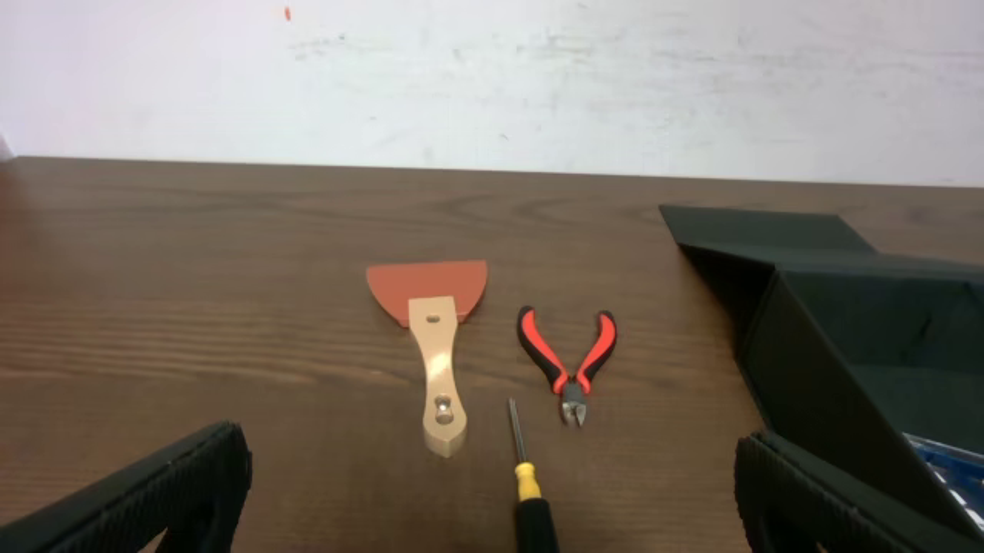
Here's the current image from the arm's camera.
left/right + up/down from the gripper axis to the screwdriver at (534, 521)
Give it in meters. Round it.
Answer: right by 0.02 meters, then down by 0.14 meters
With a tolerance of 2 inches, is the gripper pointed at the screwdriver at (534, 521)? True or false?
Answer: false
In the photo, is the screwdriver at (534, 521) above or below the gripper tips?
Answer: below
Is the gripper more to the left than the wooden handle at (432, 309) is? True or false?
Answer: false
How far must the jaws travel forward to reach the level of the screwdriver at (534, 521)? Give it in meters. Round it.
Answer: 0.09 meters
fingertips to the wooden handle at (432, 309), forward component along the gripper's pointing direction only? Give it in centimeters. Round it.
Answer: 25 centimeters
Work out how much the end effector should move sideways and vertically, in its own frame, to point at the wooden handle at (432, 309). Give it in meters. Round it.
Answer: left by 0.05 meters, then down by 0.11 meters
